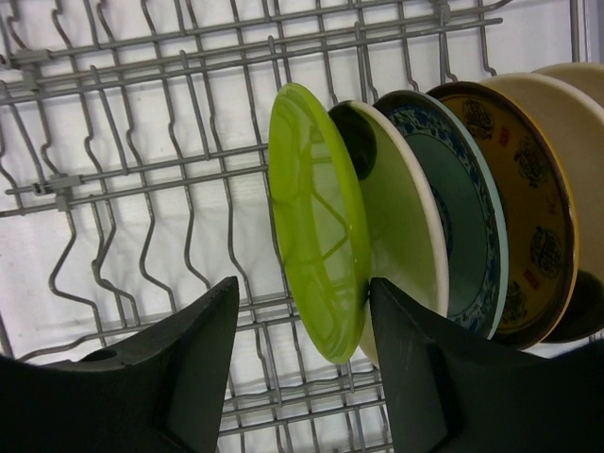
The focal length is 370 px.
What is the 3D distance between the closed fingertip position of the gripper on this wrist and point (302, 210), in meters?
0.064

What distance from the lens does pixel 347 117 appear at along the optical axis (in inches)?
7.29

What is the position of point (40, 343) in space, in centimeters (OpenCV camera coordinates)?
(-20.4, 8.7, 28.0)

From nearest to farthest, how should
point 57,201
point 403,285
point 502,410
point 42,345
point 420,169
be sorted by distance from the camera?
1. point 502,410
2. point 420,169
3. point 403,285
4. point 57,201
5. point 42,345

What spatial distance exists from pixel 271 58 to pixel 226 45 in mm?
33

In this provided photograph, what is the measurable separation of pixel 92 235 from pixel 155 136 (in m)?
0.087

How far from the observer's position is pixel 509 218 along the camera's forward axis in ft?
0.614

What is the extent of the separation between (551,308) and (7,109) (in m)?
0.350

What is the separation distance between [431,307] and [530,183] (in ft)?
0.256

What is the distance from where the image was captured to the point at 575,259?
144 mm

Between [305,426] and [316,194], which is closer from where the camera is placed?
[316,194]

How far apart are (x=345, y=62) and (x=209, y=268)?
0.595ft

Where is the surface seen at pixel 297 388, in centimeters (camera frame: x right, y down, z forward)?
(-0.7, 12.7, 29.4)

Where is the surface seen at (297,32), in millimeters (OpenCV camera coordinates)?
(-6, -139, 261)

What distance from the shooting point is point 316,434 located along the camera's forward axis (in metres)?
0.301

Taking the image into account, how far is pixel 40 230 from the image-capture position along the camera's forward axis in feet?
0.881

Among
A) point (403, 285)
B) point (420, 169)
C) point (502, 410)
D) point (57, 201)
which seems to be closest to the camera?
point (502, 410)

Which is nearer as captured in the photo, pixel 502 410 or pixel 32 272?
pixel 502 410

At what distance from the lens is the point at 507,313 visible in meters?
0.197

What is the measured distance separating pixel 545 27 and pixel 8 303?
44.9 centimetres

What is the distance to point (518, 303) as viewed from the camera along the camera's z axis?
189 mm

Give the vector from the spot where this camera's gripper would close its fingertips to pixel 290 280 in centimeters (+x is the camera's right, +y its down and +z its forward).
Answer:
(-0.9, 1.0, 8.9)

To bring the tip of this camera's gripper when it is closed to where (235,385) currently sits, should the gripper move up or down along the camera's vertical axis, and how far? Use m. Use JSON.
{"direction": "down", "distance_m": 0.100}

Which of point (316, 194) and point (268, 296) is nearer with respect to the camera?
point (316, 194)

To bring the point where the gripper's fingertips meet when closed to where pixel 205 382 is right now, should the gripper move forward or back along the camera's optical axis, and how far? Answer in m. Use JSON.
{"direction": "back", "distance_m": 0.050}

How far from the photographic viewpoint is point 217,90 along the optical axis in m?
0.263

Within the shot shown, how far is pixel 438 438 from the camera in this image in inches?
2.86
